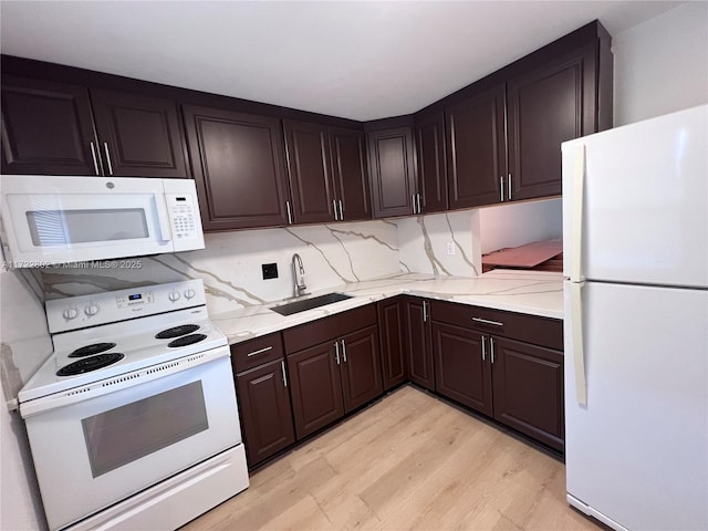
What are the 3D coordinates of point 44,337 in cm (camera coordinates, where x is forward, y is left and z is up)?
(140, 149, -35)

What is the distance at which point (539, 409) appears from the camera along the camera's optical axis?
5.28ft

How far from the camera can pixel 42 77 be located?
51.4 inches

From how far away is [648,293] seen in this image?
1003 mm

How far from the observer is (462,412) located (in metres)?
2.08

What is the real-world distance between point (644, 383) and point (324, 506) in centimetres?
149

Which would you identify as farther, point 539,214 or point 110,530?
point 539,214

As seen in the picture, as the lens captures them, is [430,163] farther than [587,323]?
Yes

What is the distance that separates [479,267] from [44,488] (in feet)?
8.87

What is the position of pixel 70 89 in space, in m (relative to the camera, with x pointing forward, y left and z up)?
(1.36, 1.32, 0.82)

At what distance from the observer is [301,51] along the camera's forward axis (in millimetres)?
1414

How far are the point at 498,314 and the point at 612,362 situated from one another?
60 cm

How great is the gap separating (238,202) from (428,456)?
192 cm

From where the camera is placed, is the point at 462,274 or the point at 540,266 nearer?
the point at 462,274

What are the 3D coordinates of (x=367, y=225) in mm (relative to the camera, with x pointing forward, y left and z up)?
(2775, -132, 384)

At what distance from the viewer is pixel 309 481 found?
162 centimetres

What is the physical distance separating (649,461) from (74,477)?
7.18 feet

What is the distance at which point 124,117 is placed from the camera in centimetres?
148

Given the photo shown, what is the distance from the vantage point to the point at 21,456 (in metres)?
1.08

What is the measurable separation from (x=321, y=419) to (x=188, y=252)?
140cm

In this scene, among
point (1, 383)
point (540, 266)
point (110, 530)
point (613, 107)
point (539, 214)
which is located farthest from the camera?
point (539, 214)

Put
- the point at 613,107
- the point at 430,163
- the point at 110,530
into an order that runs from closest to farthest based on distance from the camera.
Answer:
the point at 110,530 → the point at 613,107 → the point at 430,163

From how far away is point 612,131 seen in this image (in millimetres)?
1023
